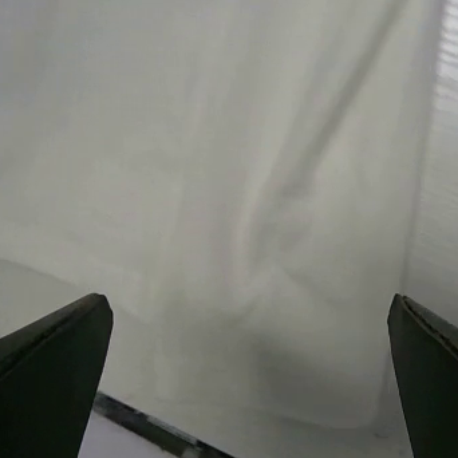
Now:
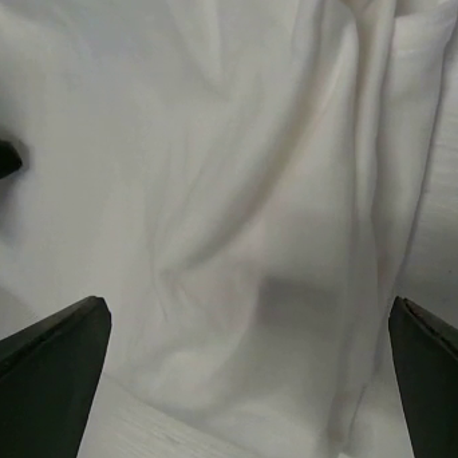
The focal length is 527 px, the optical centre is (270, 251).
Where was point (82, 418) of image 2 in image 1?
on the gripper
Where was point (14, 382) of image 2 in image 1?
on the gripper
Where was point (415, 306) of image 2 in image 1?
on the gripper
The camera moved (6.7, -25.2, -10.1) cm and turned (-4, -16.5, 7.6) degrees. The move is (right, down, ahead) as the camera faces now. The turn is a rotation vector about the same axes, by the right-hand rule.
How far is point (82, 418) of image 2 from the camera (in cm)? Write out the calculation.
Match in image 1: it moves with the camera, so can't triangulate
Depth by eye ≈ 12.7 cm
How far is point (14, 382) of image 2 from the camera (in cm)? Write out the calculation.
Match in image 1: it moves with the camera, so can't triangulate
Depth by eye ≈ 9.4 cm
